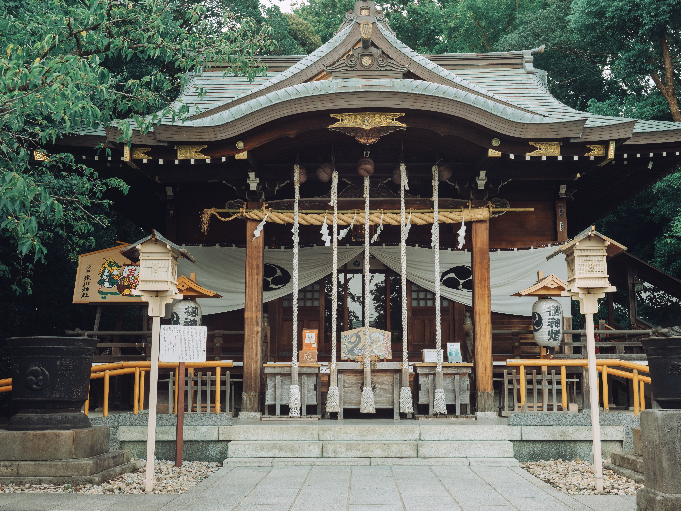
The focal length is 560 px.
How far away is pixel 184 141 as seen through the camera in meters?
7.73

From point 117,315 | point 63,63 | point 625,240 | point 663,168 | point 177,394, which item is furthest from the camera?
point 625,240

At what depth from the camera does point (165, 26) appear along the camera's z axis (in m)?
10.7

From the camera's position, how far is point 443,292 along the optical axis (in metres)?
9.81

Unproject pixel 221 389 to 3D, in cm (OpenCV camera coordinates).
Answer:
(-184, 207, 864)

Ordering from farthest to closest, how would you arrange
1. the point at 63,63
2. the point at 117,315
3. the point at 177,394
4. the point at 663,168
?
the point at 117,315, the point at 663,168, the point at 177,394, the point at 63,63

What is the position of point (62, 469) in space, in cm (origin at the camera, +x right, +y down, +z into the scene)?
(-273, 210, 554)

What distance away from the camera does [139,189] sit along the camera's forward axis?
10.3 meters

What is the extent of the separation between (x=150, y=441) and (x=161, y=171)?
449cm

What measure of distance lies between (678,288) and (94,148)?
11285mm

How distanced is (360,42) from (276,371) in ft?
16.5

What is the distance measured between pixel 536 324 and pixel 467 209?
2122mm

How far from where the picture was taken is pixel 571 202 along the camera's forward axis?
37.0 feet

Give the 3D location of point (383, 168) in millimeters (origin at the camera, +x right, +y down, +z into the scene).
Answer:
(670, -1340, 8623)

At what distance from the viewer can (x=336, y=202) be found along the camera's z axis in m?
8.19

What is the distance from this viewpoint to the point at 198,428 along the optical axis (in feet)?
22.8

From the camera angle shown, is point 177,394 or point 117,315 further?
point 117,315

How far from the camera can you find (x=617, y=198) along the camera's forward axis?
10.8 metres

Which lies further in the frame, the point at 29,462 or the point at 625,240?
the point at 625,240

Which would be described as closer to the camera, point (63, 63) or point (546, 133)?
point (63, 63)

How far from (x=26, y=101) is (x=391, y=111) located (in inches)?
173

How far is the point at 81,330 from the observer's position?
970 cm

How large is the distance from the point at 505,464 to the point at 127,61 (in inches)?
329
